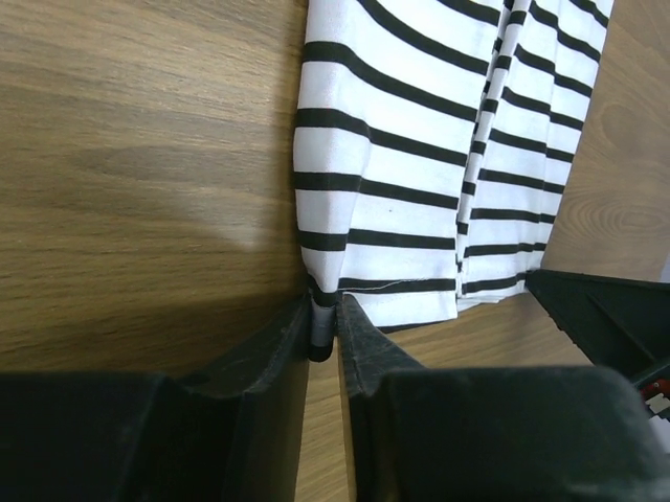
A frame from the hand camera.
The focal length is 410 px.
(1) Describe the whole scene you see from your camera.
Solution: A white fabric with black stripes lies on a brown wood-grain surface. Dark gripper fingers at the bottom of the view are at the fabric's lower left corner, and another dark, pointed gripper part reaches its lower right corner.
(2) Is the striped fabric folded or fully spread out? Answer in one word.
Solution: Folded
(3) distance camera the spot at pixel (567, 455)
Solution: 30 mm.
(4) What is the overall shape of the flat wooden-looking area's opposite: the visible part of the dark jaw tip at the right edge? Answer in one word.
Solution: Triangular
